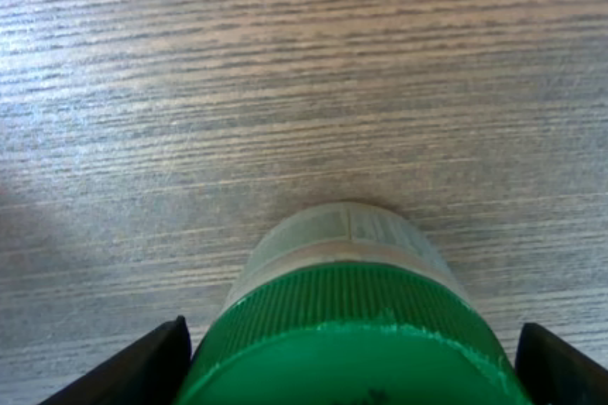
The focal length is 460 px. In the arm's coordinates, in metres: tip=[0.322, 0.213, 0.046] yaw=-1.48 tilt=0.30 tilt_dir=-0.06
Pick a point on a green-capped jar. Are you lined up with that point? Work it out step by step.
Green-capped jar: pixel (350, 333)
Spot straight below the gripper: (344, 259)
Offset right in the image ≈ -0.001 m
Offset up in the image ≈ 0.016 m (measured in the arm's xy plane; from this camera angle, the point appears below the landing spot)
Image right, in the arm's axes = (cos(yaw), sin(yaw)) = (cos(-1.48), sin(-1.48)) = (0.091, -0.996)
Image up, in the arm's axes = (-sin(yaw), cos(yaw)) = (0.996, 0.091)
Move = offset right × image right + offset up × image up = -0.001 × (0.091, -0.996) + 0.016 × (0.996, 0.091) = (0.016, 0.002) m
New position = tip + move = (0.322, 0.213) + (0.016, 0.002) = (0.338, 0.215) m
Distance to move = √(0.016² + 0.002²) = 0.016 m
Lined up (within 0.02 m)? 0.016 < 0.02, so yes
